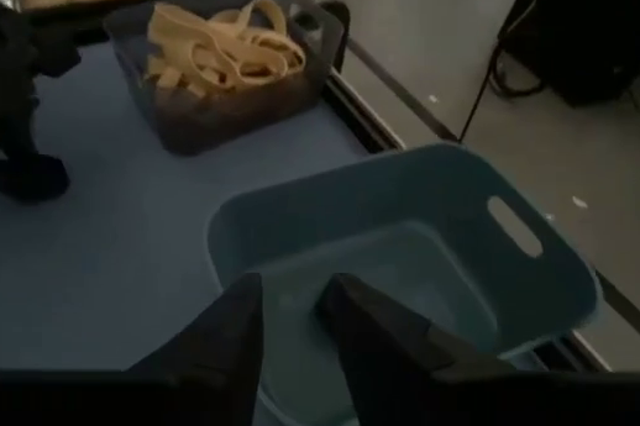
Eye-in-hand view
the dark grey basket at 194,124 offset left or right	7 centimeters left
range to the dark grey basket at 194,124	37 centimeters
